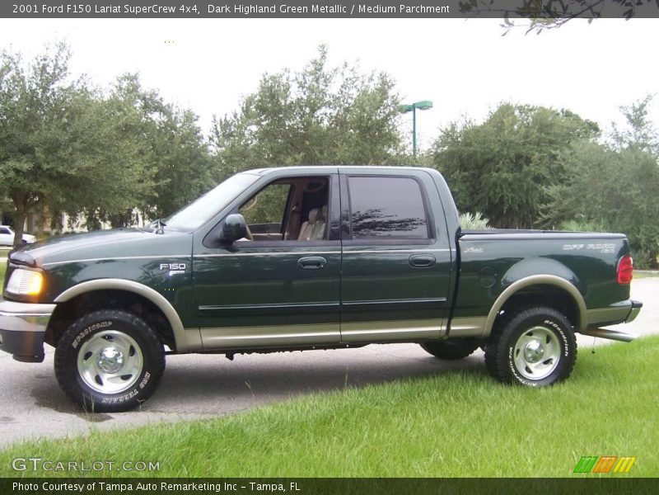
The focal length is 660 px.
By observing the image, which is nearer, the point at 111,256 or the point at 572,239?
the point at 111,256

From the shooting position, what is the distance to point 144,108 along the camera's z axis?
1305 inches

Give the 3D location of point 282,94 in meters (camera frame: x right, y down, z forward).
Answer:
(-1.88, -6.16, 26.55)

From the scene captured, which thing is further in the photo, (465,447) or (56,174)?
(56,174)

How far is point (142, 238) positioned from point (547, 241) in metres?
3.67

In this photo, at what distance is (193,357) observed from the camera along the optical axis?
7652 millimetres

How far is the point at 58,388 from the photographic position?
599cm

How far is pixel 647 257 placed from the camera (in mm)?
26609

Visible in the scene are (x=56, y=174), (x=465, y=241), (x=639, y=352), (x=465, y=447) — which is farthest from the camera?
(x=56, y=174)

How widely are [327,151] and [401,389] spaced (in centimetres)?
2105

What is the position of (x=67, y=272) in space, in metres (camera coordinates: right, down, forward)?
(-2.03, 0.20, 5.12)

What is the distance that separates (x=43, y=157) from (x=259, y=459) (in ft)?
51.2

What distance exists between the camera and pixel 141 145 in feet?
84.3

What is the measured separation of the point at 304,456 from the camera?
157 inches

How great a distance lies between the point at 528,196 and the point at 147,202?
19.9 metres

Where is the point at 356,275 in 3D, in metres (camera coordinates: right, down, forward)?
(0.23, 0.24, 5.65)

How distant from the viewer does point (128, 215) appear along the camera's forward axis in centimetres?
3491

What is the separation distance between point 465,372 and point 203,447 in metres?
3.45

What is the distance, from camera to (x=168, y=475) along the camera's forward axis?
12.1 ft

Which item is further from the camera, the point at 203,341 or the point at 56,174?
the point at 56,174

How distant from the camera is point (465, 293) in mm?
5926

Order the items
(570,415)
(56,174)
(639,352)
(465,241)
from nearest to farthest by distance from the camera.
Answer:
(570,415) < (465,241) < (639,352) < (56,174)

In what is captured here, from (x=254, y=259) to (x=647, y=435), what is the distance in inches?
125
